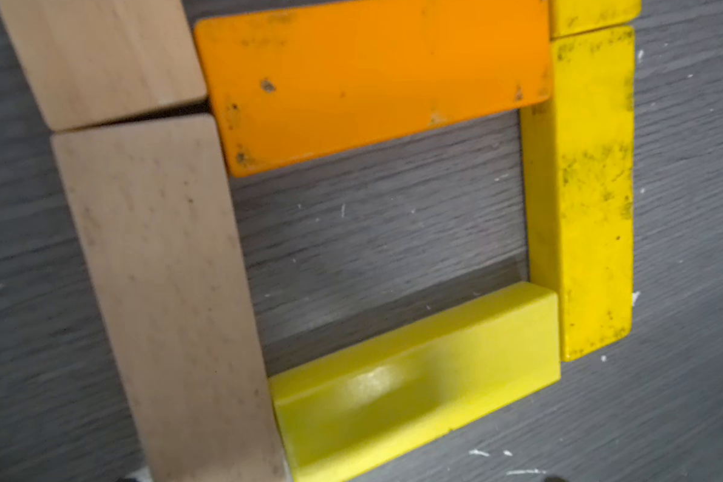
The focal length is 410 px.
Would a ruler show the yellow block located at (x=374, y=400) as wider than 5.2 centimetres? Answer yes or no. No
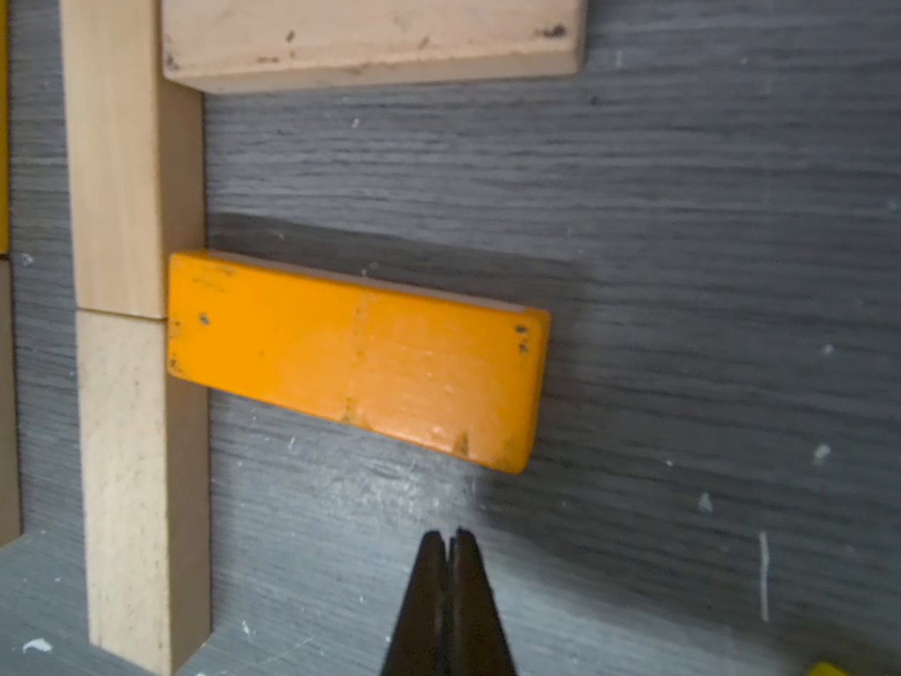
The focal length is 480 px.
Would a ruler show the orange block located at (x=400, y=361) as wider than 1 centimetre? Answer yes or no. Yes
